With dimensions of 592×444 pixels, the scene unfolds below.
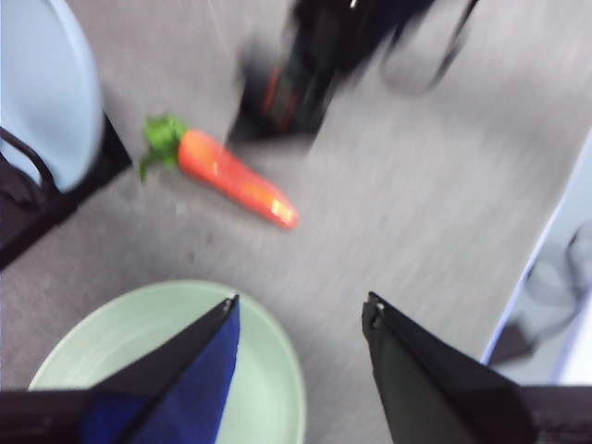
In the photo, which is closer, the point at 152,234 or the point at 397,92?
the point at 152,234

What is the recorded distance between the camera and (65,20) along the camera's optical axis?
1.042 ft

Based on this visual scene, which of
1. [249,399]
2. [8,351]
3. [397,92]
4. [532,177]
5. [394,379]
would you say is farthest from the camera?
[397,92]

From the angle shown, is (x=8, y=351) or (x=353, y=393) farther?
(x=8, y=351)

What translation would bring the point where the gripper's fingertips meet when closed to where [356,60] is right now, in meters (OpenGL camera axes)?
(0.038, 0.140, -0.162)

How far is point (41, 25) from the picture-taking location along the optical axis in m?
0.362

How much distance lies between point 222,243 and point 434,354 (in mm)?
324

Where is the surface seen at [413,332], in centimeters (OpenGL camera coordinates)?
(2.7, -2.7, -10.1)

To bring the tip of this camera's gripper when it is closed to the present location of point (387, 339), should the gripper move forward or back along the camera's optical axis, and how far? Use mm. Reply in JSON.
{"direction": "back", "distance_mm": 26}

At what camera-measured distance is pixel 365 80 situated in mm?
514

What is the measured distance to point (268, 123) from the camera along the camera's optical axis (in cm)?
36.4

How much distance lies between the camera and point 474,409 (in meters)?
0.067

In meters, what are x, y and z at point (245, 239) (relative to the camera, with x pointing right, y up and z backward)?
(-0.055, -0.016, -0.399)

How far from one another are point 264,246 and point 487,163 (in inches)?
9.73

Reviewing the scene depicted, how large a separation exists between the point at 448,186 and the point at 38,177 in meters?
0.404

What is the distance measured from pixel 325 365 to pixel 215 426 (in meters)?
0.237

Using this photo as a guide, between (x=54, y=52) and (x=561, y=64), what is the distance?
21.76 inches

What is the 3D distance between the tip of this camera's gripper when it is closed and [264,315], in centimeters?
22.9

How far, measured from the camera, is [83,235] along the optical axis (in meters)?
0.409

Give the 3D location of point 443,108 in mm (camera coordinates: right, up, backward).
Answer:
(161, 130, -482)

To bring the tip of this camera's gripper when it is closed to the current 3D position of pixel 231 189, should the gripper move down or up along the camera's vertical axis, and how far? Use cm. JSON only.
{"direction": "up", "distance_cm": 5.9}

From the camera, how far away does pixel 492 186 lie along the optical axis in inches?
16.61

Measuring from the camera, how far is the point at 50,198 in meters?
0.393

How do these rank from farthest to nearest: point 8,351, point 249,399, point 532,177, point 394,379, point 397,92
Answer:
point 397,92, point 532,177, point 8,351, point 249,399, point 394,379

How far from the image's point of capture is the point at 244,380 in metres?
0.323

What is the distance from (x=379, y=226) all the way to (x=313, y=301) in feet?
0.326

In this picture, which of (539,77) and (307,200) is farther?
(539,77)
